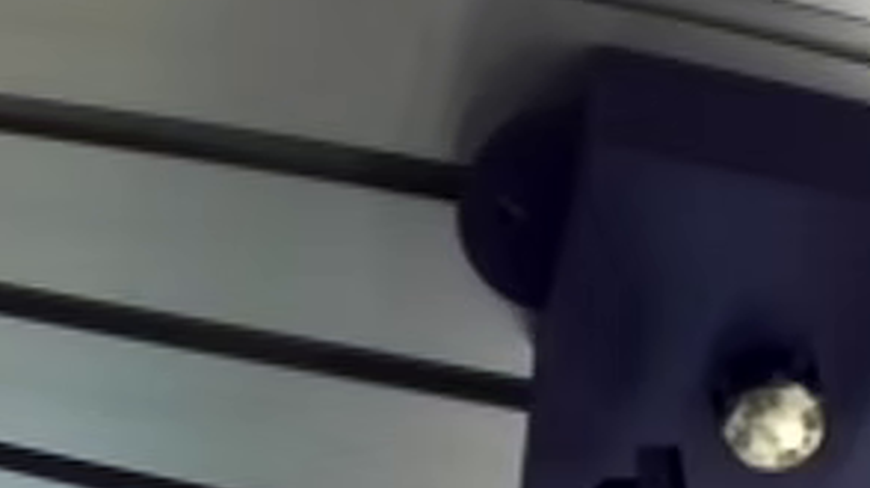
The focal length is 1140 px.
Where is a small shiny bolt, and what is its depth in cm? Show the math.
Pixel: (770, 418)
Endpoints: (723, 425), (824, 425)
Size in pixels = 824 - 723 = 101 px
Actual size ≈ 1.7 cm
Distance from the camera = focal length × actual size / size in pixels = 1140 × 1.7 / 101 = 19.2 cm
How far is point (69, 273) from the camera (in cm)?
25.7
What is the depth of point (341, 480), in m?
0.286
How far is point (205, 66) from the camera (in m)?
0.232
